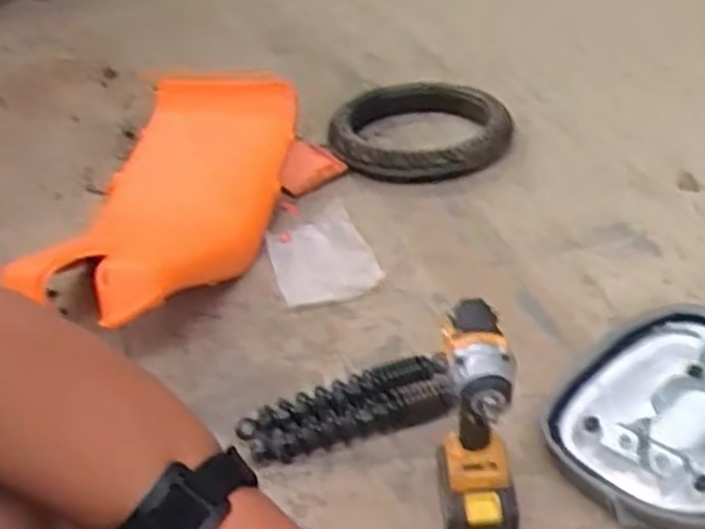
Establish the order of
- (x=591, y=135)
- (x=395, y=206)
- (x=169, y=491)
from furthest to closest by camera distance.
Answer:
(x=591, y=135) → (x=395, y=206) → (x=169, y=491)

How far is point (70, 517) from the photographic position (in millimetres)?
400

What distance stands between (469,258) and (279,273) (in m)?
0.308

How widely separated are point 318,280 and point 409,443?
376 millimetres

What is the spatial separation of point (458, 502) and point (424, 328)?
381mm

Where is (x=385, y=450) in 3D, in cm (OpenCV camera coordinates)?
(4.0, 22.8, 106.0)

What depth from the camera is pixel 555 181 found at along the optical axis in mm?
1559

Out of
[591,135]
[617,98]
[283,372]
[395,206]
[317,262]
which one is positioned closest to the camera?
[283,372]

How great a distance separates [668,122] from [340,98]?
0.718 metres

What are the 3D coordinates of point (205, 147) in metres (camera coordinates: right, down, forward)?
(-0.267, -0.213, 1.583)

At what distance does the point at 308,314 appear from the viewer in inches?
51.21

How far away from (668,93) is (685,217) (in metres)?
0.630

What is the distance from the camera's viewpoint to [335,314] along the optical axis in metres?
1.297

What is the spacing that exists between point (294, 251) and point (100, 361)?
1020mm

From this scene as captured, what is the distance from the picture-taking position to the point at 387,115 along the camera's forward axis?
5.864ft

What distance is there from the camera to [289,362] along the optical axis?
4.004ft

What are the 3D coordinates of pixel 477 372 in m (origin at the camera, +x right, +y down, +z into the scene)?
(0.118, 0.102, 0.811)

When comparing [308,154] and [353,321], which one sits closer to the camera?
[353,321]

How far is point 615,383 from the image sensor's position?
3.615 ft

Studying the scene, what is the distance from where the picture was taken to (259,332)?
127.7 centimetres

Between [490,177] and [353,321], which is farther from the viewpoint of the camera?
[490,177]

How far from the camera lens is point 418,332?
4.068 feet

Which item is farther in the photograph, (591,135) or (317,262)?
(591,135)
